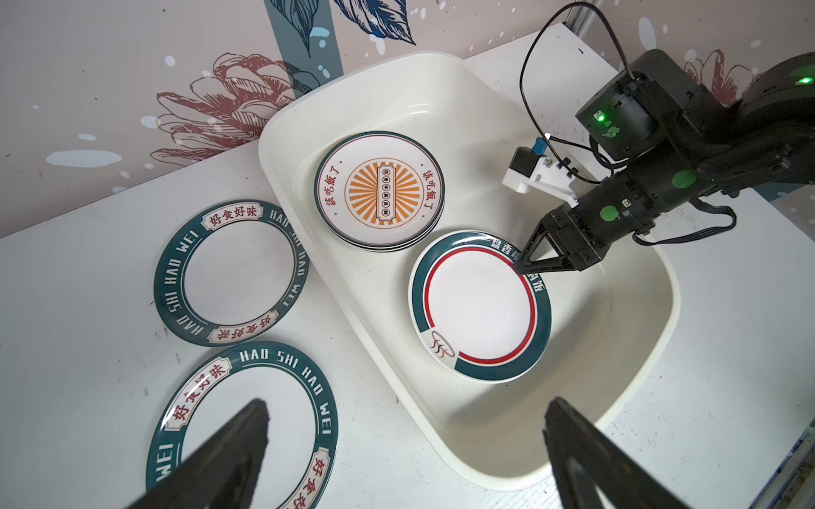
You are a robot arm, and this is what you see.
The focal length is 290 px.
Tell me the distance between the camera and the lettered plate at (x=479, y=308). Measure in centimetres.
About 36.9cm from the camera.
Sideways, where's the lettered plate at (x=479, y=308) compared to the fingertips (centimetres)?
Estimate: 9.9cm right.
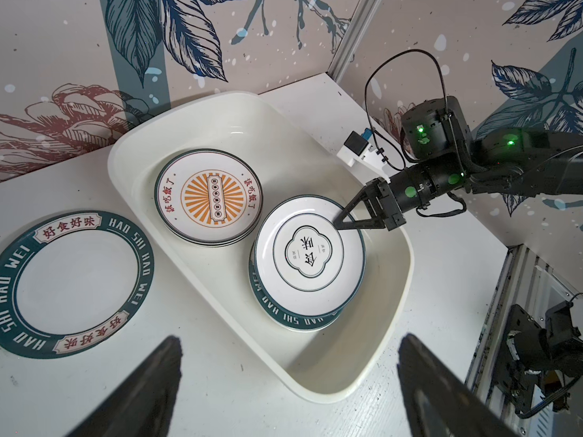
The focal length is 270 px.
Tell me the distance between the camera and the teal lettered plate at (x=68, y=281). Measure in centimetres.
About 35.4cm from the camera.
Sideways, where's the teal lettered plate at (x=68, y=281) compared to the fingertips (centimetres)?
Estimate: 29.1cm left.
